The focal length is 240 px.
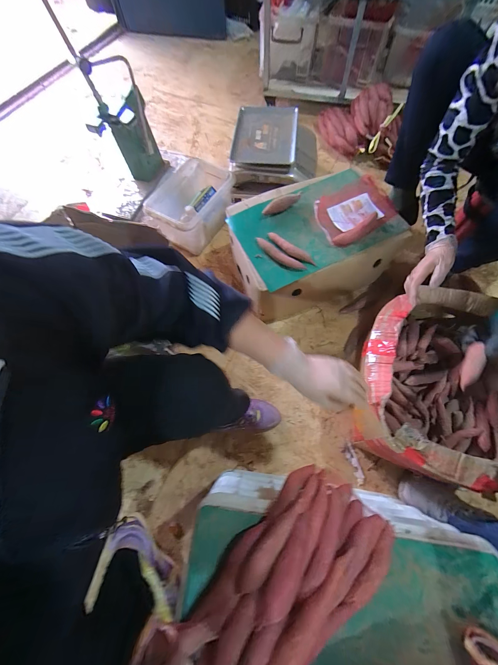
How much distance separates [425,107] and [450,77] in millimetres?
68

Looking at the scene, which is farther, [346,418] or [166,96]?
[166,96]

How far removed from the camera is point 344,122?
980mm

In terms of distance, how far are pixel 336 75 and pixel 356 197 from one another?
702mm

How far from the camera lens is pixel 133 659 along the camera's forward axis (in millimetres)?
282

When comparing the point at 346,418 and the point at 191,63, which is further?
the point at 191,63

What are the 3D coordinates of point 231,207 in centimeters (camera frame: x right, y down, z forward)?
(-5.3, -37.6, 73.5)

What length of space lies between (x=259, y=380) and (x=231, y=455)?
0.230 meters

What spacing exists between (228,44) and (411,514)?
186.2 centimetres

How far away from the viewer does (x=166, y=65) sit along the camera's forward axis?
1058 millimetres

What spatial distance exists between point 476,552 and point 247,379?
56.6cm

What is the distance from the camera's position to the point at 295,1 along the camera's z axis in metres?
0.747

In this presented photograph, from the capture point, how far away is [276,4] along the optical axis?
30.62 inches

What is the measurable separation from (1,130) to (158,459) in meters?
1.330

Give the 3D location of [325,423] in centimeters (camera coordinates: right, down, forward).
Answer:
(22.7, 27.0, 72.3)

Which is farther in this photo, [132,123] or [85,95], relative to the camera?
[85,95]

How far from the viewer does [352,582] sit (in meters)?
0.343

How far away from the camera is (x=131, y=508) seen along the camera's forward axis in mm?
643

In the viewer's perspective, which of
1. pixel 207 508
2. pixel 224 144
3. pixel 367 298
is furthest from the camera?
pixel 224 144

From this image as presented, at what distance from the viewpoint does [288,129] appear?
33.10 inches

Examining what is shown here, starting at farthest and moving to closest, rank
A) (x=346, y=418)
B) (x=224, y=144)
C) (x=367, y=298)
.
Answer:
(x=224, y=144), (x=367, y=298), (x=346, y=418)

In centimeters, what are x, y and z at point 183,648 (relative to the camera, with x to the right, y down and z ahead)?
(-9.0, 43.2, 33.5)

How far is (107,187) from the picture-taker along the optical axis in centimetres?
98.3
